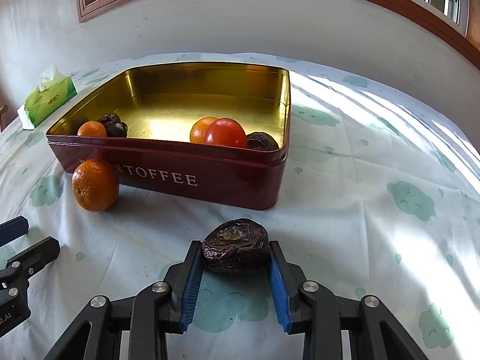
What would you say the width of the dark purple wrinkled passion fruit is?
around 3.5 cm

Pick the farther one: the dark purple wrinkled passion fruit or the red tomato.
the red tomato

